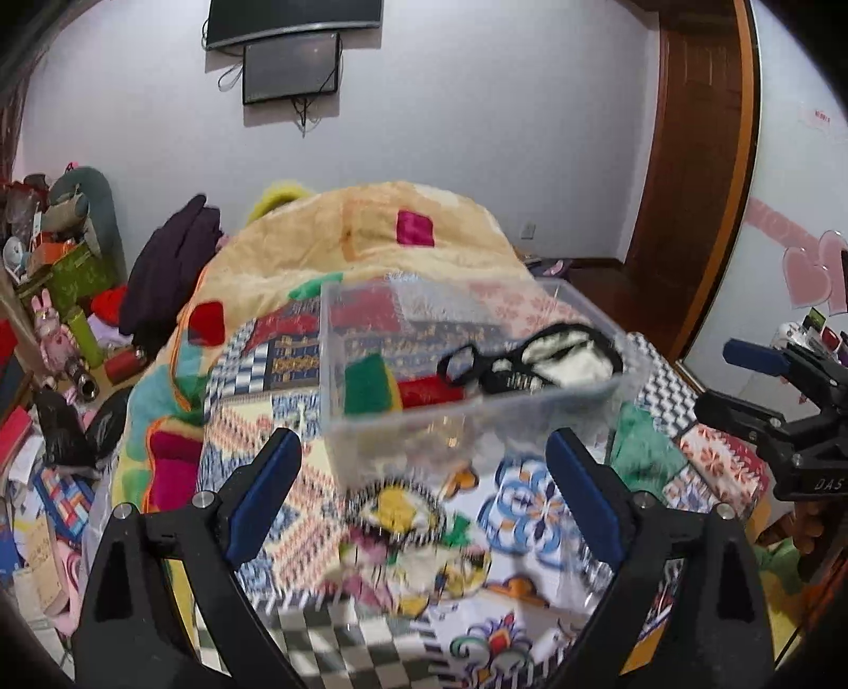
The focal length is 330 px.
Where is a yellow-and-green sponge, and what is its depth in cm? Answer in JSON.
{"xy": [368, 389], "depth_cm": 22.0}
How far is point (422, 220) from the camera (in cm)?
68.2
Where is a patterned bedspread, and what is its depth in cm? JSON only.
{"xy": [524, 509], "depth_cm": 19.6}
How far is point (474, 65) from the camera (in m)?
1.083
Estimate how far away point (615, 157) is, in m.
1.547
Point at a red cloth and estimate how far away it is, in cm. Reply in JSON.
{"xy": [426, 392], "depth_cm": 24.2}
